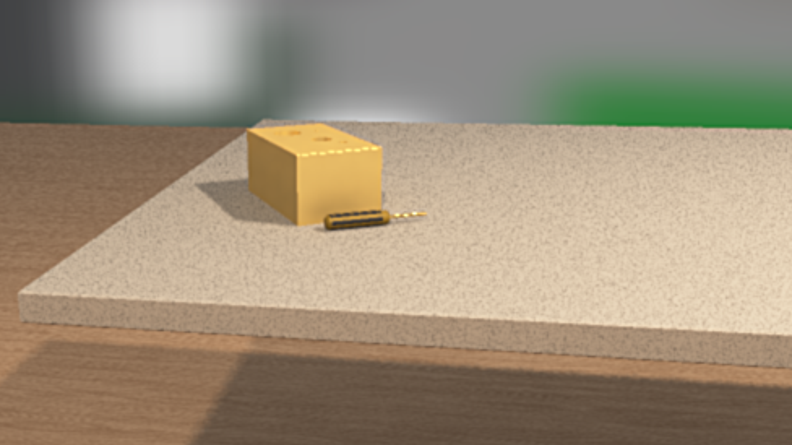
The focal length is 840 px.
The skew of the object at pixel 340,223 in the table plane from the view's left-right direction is 21°.
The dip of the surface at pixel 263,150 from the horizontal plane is 89°.
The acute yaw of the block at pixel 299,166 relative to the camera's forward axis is 28°.
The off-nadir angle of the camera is 74°.
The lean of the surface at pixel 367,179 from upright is 0°.
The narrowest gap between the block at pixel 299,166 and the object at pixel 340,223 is 1.9 centimetres.
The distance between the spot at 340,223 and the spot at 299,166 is 7.5 centimetres.
